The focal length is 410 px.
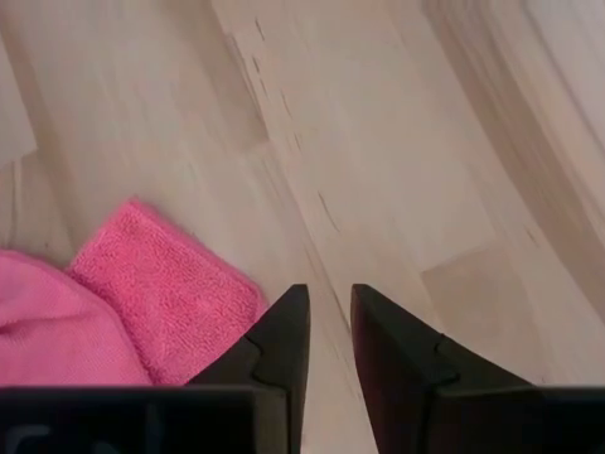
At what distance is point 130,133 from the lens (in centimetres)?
24.6

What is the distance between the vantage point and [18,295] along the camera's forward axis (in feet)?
0.745

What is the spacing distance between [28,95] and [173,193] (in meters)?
0.120

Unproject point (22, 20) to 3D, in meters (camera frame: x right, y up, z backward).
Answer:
(-0.184, 0.135, -0.263)

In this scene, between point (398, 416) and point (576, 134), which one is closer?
point (398, 416)

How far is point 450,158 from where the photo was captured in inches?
8.80

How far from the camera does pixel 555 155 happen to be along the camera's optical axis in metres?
0.218

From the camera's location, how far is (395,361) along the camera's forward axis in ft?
0.228

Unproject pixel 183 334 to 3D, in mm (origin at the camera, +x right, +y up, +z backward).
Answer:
(-65, -59, -222)

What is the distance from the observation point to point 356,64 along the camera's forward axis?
234mm

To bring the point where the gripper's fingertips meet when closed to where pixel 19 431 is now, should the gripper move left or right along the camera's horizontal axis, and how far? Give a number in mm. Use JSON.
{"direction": "left", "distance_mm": 33}

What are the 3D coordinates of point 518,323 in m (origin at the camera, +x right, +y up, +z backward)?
(0.112, -0.050, -0.211)

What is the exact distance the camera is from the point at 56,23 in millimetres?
260

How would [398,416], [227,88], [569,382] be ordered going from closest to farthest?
[398,416]
[569,382]
[227,88]

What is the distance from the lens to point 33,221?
9.73 inches

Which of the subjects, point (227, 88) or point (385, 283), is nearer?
point (385, 283)

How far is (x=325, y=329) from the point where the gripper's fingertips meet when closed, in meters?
0.118

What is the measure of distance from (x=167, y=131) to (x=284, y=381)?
0.706ft

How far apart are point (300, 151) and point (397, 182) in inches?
2.24

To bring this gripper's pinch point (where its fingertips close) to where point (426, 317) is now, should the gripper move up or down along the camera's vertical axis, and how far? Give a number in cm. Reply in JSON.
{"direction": "down", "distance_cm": 2.8}

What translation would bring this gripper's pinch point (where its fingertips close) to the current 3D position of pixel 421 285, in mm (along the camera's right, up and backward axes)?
(55, -12, -110)

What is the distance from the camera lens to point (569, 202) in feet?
0.704

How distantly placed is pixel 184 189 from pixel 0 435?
212 millimetres

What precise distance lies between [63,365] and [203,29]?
21.1 centimetres

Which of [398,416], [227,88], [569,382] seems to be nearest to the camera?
[398,416]

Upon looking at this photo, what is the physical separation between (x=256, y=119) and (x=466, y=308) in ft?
0.513
